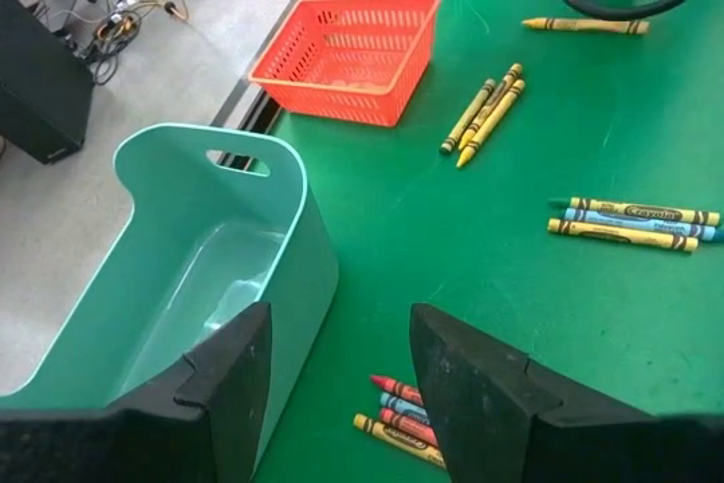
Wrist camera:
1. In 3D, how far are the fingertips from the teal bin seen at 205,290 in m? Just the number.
0.295
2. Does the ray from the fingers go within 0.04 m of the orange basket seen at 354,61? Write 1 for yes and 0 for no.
0
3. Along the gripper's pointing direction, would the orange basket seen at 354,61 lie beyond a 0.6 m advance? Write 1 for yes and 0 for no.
0
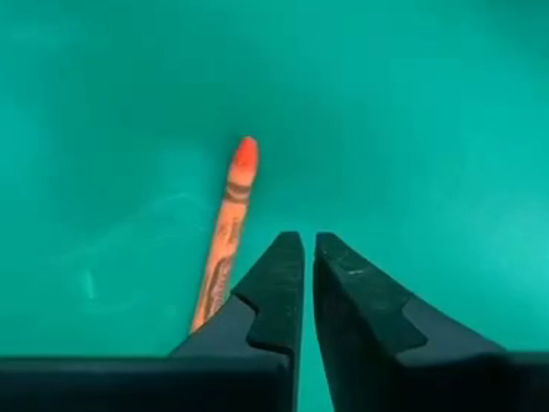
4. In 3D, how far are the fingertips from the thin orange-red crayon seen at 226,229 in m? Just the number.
0.060
